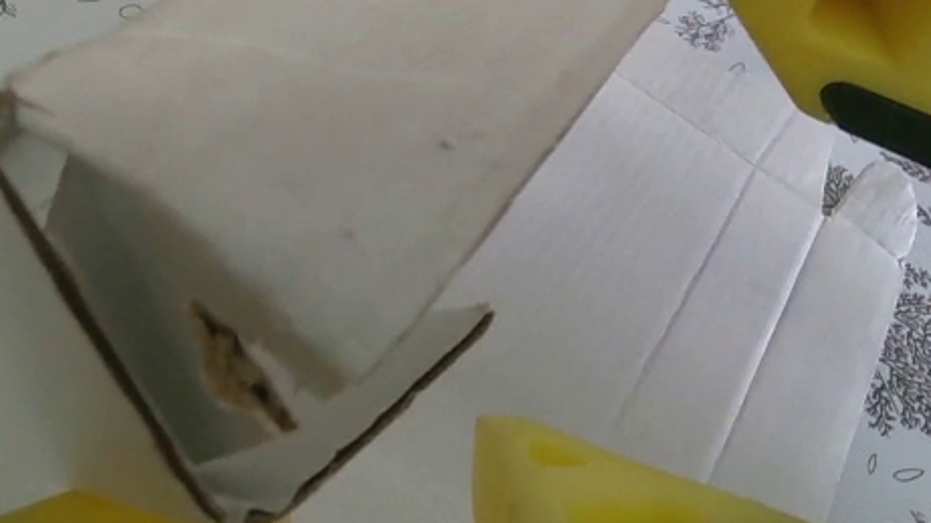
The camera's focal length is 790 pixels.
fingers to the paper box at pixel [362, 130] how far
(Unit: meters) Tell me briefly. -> My estimate: 0.061 metres.
